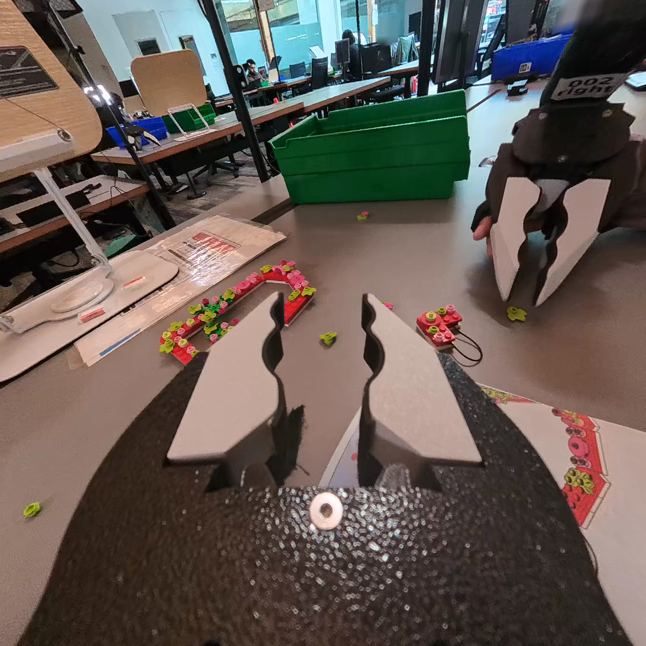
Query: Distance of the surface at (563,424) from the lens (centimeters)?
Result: 16.2 centimeters
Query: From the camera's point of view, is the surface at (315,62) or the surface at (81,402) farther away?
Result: the surface at (315,62)
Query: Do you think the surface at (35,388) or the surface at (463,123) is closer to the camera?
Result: the surface at (35,388)
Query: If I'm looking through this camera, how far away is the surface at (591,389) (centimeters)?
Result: 17.5 centimeters
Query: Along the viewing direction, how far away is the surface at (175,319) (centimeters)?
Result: 30.6 centimeters
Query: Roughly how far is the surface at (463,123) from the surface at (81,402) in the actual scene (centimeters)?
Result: 50.4 centimeters
